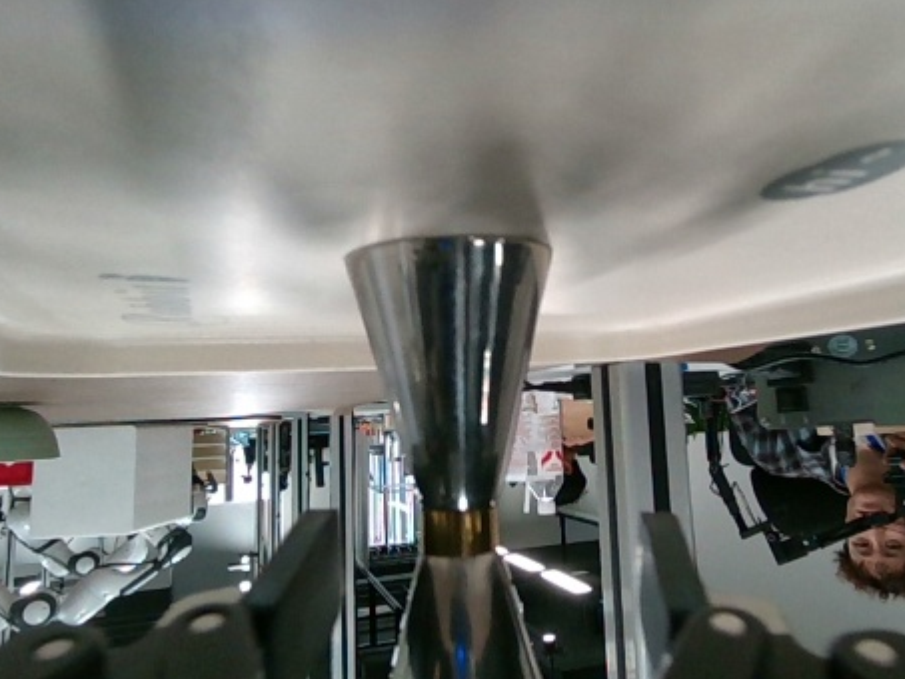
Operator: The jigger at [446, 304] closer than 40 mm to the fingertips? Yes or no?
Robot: no
